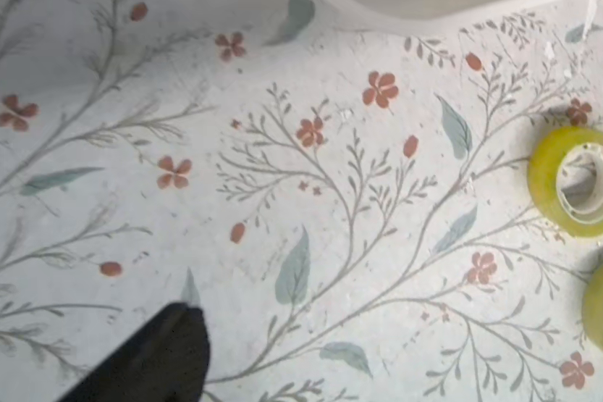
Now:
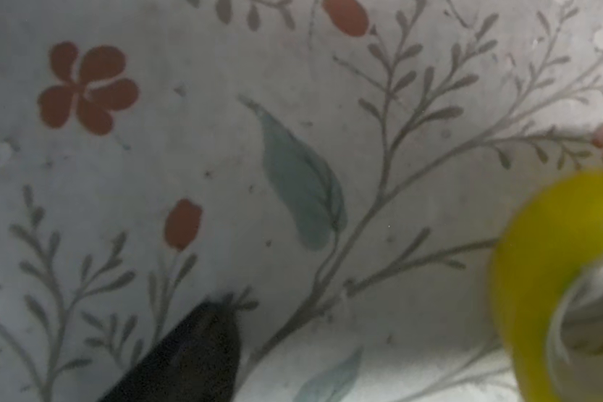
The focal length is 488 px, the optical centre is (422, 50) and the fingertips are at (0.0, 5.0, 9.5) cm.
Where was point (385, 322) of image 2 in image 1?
[486, 193]
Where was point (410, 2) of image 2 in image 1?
[496, 58]
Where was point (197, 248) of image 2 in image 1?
[415, 157]
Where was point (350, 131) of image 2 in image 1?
[474, 108]
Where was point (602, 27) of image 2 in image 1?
[566, 68]
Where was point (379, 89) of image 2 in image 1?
[485, 91]
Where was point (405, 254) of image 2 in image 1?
[494, 162]
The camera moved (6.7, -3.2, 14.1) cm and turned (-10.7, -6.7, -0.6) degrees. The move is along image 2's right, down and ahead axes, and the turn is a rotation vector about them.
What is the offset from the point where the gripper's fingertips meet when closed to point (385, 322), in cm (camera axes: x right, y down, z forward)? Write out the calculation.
In image 1: (486, 193)
Lens distortion: small
With the camera's turn undone = (486, 193) rotated by (10.7, 6.7, 0.6) degrees = (541, 101)
Parallax in y = 101 − 322 = -221 px
Pixels from centre = 101 − 50 = 51 px
Depth = (focal length × move down − pixels from centre × move ahead) / parallax = (488 × (-3.2) − 51 × 14.1) / (-221) = (-1561.6 − 719.1) / (-221) = -2280.7 / (-221) = 10.3 cm
Right of the camera ≈ -0.8 cm
Down from the camera ≈ 5.4 cm
From the fingertips = (right, down, depth) − fingertips = (-0.8, 5.4, 10.3) − (0.0, 5.0, 9.5) = (-0.8, 0.4, 0.8) cm
Between the fingers? maybe
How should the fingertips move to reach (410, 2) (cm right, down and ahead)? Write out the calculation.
In image 1: (496, 58)
Lens distortion: small
With the camera's turn undone = (496, 58) rotated by (10.7, 6.7, 0.6) degrees = (558, -34)
Parallax in x = 558 − 410 = 148 px
Pixels from centre = 558 − 422 = 136 px
Depth = (focal length × move right − pixels from centre × move ahead) / parallax = (488 × 6.7 − 136 × 14.1) / 148 = (3269.6 − 1917.6) / 148 = 1352 / 148 = 9.1 cm
Right of the camera = (x − centre x) × depth / focal length = (410 − 422) × 9.1 / 488 = -0.2 cm
Down from the camera = (y − centre y) × depth / focal length = (2 − 50) × 9.1 / 488 = -0.9 cm
From the fingertips = (right, down, depth) − fingertips = (-0.2, -0.9, 9.1) − (0.0, 5.0, 9.5) = (-0.2, -5.9, -0.4) cm
Between the fingers? no
